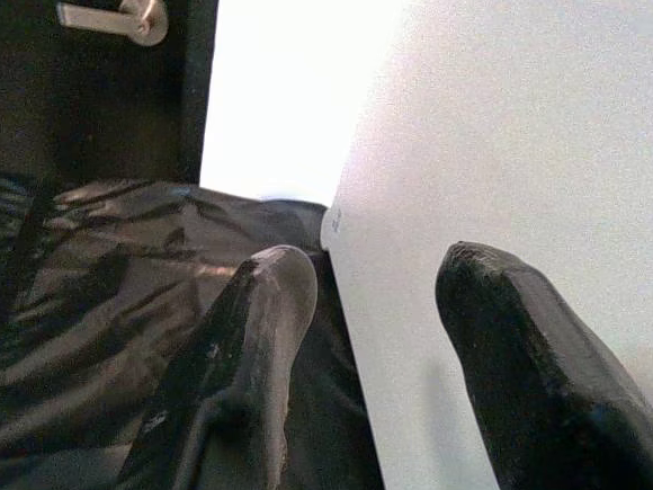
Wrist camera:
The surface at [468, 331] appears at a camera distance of 0.084 metres.
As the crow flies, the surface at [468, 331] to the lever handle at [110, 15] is 0.628 metres.
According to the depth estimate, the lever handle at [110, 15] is 0.558 metres from the camera.
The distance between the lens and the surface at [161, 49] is 0.573 metres.
